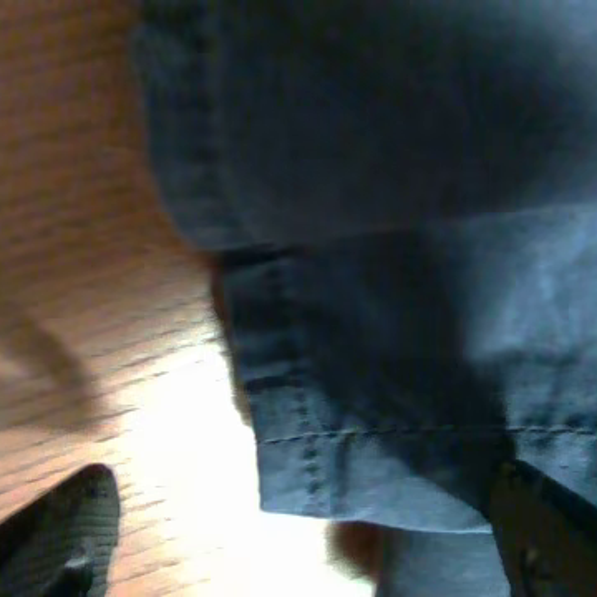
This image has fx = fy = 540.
The lateral correction needed for the blue fabric @ (499, 188) is to the right.
Along the gripper's pointing direction, the blue fabric @ (499, 188) lies ahead of the fingertips by 28 millimeters.
